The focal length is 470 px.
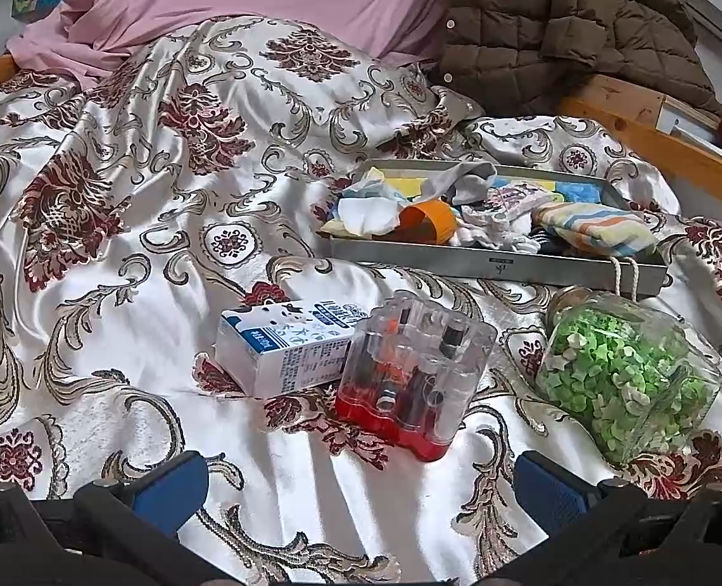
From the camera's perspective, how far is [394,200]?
1.596 ft

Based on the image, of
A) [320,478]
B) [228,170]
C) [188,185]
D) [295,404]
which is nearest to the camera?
[320,478]

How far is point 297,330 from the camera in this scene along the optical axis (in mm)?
301

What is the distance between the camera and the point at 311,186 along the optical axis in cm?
60.1

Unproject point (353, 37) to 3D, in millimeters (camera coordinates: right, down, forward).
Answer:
(-20, -655, 1087)

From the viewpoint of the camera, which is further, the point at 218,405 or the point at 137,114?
the point at 137,114

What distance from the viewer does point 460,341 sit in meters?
0.278

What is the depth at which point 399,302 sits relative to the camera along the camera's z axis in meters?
0.309

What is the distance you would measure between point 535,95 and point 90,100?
0.831m

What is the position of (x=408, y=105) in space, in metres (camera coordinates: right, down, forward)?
(0.081, -0.328, 0.782)

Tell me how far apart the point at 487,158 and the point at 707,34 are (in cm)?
158.9

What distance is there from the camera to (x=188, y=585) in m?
0.057

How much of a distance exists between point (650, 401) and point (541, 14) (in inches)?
34.78

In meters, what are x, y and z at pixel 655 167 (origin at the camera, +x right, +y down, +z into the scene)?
(0.478, -0.218, 0.650)

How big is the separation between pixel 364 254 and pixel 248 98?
14.75 inches

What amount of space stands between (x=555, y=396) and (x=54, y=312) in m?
0.368

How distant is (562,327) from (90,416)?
31.8 centimetres

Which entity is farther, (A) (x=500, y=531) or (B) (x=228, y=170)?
(B) (x=228, y=170)

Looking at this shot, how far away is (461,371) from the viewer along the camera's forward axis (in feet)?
0.850

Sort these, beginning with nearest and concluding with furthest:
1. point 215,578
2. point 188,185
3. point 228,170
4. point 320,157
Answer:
point 215,578, point 188,185, point 228,170, point 320,157

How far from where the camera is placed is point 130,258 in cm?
36.1

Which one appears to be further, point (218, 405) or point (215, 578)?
point (218, 405)

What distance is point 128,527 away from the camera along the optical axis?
7.1cm
